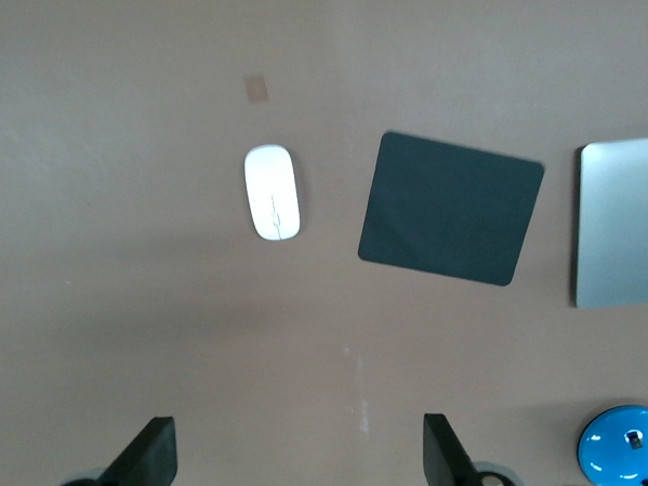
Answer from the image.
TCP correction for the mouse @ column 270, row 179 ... Left 0.059 m, up 0.135 m
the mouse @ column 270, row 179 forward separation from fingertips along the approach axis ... 0.357 m
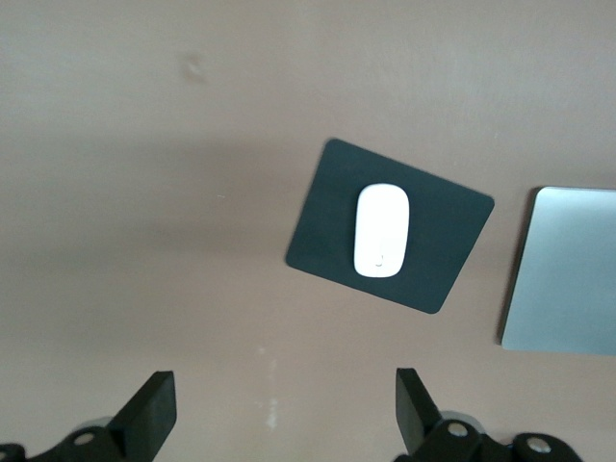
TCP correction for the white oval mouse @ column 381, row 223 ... Right 0.089 m, up 0.052 m
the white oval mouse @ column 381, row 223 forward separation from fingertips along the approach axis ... 0.260 m
